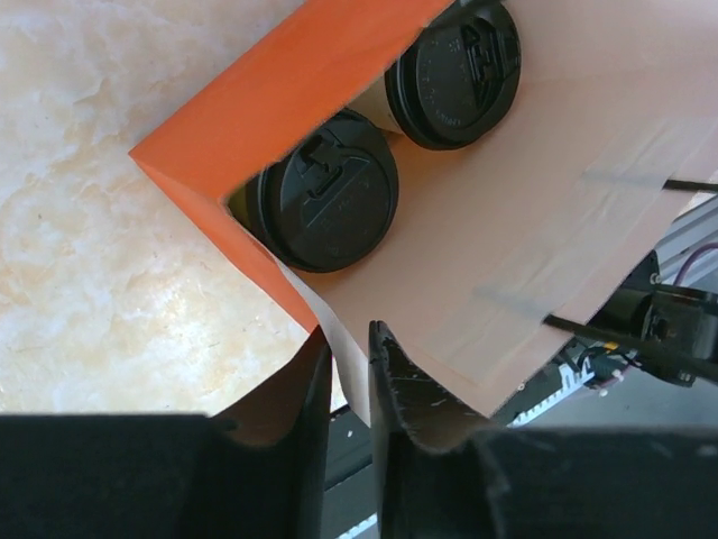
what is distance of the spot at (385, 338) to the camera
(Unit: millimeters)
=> 126 mm
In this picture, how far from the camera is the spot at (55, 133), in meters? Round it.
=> 0.32 m
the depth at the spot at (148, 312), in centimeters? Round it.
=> 36 cm
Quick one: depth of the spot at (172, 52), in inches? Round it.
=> 13 in
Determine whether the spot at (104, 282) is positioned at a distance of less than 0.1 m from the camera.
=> nope
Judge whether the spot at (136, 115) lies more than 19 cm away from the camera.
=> yep
